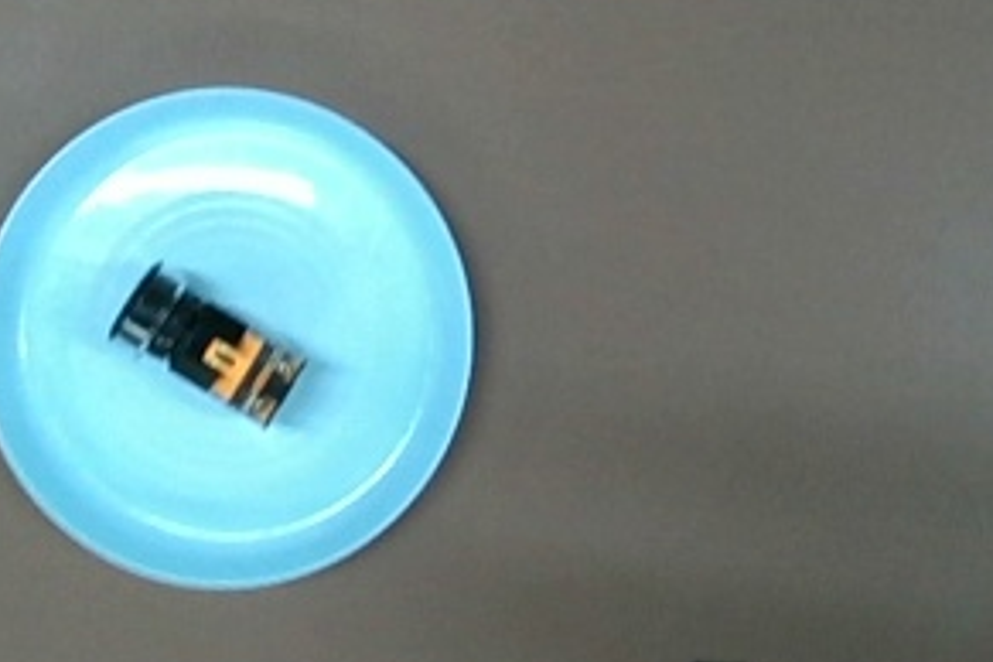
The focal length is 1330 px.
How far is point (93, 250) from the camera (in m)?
0.509
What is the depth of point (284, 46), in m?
0.512
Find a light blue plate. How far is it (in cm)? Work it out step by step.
Location: (288, 220)
Opposite edges: (225, 90), (225, 585)
Span in the image = 585 - 90 = 495 px
True span ≈ 18.5 cm
Distance from the camera = focal length × true span / span in the image = 1330 × 18.5 / 495 = 49.7 cm
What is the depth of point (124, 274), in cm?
50.9
